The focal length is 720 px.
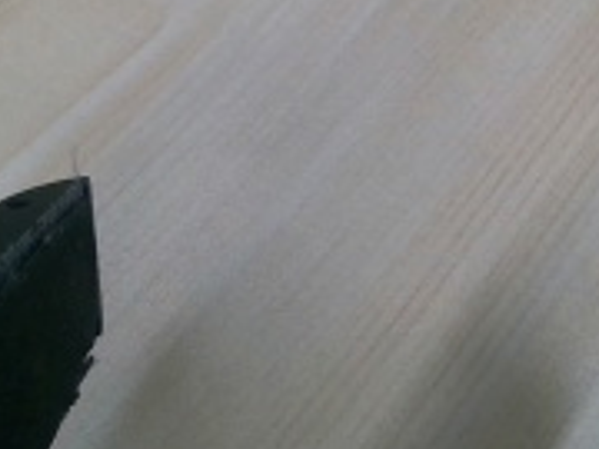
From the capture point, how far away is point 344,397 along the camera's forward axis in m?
0.119

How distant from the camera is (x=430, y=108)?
138mm

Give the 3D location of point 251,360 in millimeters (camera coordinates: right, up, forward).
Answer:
(-8, -22, 121)

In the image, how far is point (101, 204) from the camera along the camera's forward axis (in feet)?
0.427

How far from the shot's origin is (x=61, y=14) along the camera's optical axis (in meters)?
0.145

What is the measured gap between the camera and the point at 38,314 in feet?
0.262

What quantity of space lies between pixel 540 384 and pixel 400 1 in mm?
80

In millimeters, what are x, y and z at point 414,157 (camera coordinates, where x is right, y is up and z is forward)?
(21, 13, 134)

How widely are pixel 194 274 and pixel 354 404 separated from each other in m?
0.034

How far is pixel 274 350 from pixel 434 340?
0.088 ft

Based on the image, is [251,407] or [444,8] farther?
[444,8]

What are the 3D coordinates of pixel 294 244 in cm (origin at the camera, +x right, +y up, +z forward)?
(-0.1, -0.3, 12.8)

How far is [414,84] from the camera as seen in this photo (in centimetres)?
14.0

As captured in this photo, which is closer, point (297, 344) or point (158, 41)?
point (297, 344)

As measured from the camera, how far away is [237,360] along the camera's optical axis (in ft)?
0.396

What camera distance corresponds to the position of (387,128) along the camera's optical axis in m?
0.136

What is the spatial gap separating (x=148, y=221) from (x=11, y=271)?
5.4 centimetres

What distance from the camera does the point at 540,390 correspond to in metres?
0.119

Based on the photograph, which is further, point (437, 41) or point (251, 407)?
point (437, 41)
